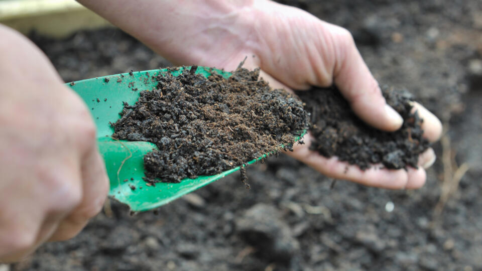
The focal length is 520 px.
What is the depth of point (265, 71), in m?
0.38
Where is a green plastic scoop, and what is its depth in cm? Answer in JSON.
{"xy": [127, 151], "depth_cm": 27.9}
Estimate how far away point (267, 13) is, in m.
0.38
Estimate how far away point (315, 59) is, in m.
0.37
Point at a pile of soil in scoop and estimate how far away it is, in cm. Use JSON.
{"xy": [210, 122], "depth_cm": 30.3}
